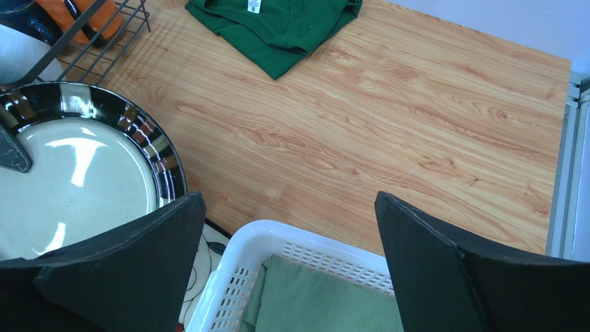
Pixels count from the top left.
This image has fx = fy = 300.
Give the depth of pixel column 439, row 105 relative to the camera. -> Approximately 45.6 centimeters.
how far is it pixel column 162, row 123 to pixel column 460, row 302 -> Approximately 44.7 centimeters.
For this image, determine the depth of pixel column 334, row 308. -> Approximately 29.5 centimeters.
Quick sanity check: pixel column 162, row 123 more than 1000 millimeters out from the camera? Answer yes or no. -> No.
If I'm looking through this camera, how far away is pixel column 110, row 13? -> Approximately 43.6 centimeters.
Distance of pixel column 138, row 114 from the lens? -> Approximately 27.8 centimeters.
